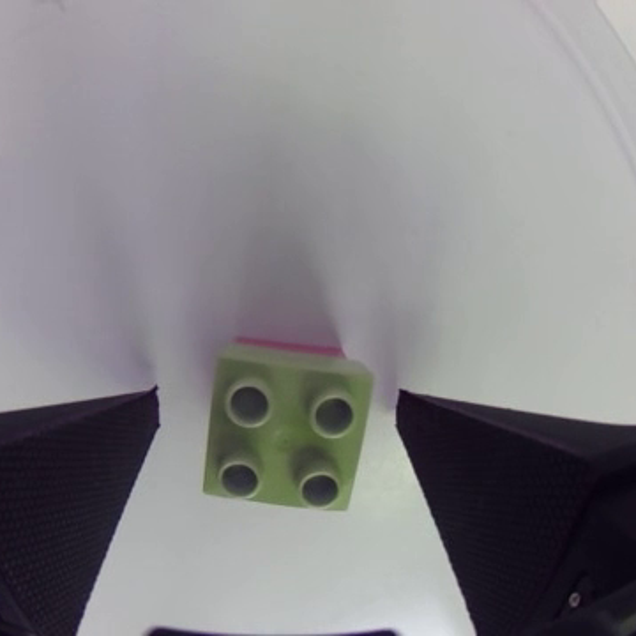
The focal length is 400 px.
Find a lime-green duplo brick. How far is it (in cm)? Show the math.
Location: (292, 396)
Endpoints: (211, 417), (363, 438)
Size in the image = sqrt((363 - 211)**2 + (438 - 417)**2) = 153 px
Actual size ~ 3.2 cm
Distance from the camera = focal length * actual size / size in the image = 400 * 3.2 / 153 = 8.4 cm
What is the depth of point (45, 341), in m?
0.117
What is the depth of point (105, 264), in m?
0.114
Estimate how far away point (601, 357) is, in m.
0.116
